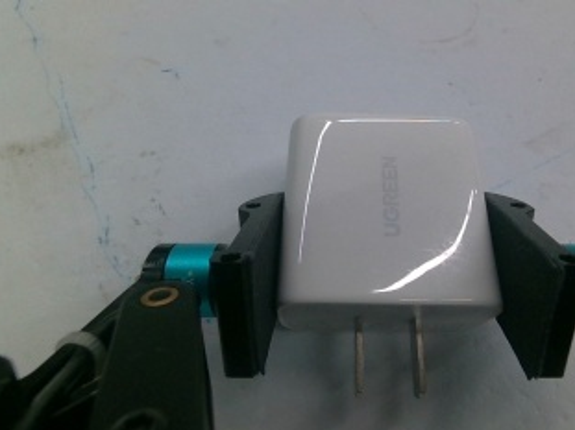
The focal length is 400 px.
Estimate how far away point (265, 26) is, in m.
0.15
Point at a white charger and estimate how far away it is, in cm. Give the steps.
Location: (387, 262)
Edges: (281, 251), (491, 257)
Apparent span = sqrt((491 - 281)^2 + (257 - 251)^2) = 210 px
Actual span: about 4.1 cm
Distance from the camera = focal length * actual span / apparent span = 400 * 4.1 / 210 = 7.8 cm
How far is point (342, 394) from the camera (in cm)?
9.5
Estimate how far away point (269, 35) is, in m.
0.15
